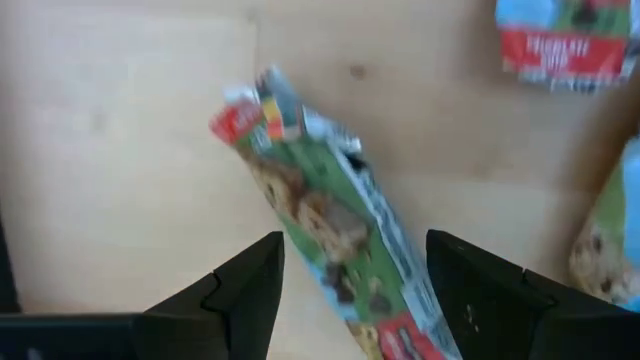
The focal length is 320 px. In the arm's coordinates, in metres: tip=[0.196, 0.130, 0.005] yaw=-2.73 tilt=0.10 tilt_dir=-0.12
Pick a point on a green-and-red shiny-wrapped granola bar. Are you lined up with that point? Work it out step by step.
Green-and-red shiny-wrapped granola bar: at (326, 216)
Where the gripper would land: (352, 229)
Offset right in the image ~ -0.009 m
Offset up in the image ~ 0.004 m
Image right, in the arm's axes = (cos(yaw), sin(yaw)) = (cos(-2.73), sin(-2.73)) = (-0.916, -0.400)
Image up, in the arm's axes = (-sin(yaw), cos(yaw)) = (0.400, -0.916)
Move = offset right * image right + offset up * image up = -0.009 * (-0.916, -0.400) + 0.004 * (0.400, -0.916) = (0.010, 0.000) m
Goal = tip + move = (0.196, 0.130) + (0.010, 0.000) = (0.206, 0.130) m
Distance to move = sqrt(0.010**2 + 0.000**2) = 0.010 m
Lined up (within 0.02 m)? 0.010 < 0.02, so yes
